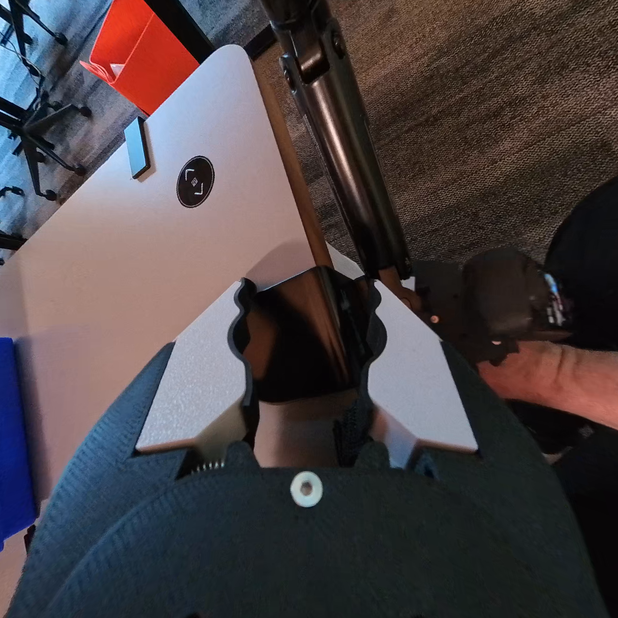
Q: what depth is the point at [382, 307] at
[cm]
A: Around 10.9 centimetres
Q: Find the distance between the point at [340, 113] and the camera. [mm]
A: Around 110 millimetres
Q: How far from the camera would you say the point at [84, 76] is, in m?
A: Around 1.747 metres
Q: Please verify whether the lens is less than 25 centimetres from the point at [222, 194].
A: Yep
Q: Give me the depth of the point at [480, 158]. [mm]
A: Around 754 millimetres
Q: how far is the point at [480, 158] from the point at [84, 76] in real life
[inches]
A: Around 98.9 inches
